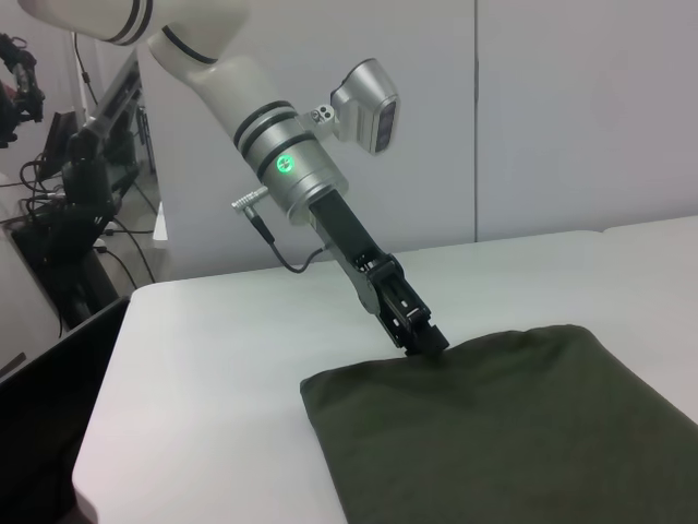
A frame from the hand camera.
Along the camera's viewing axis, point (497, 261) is 790 mm out.
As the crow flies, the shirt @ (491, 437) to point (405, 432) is 57 mm.
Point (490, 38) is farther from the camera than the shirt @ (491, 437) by 340 mm.
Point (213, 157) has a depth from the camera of 787 mm.
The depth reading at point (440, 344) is 532 mm.
